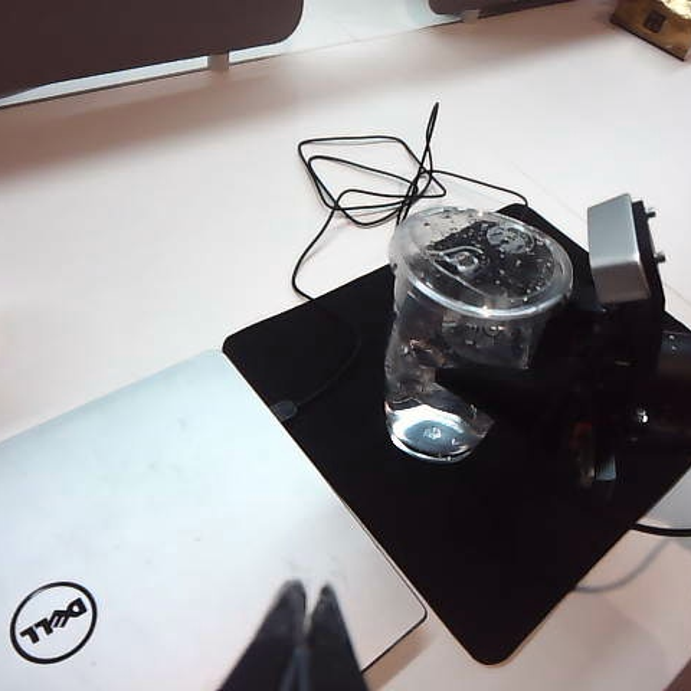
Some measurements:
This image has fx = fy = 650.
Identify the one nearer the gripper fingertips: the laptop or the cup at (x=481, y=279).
cup

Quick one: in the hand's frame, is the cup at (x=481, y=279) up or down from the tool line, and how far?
down by 0.052 m

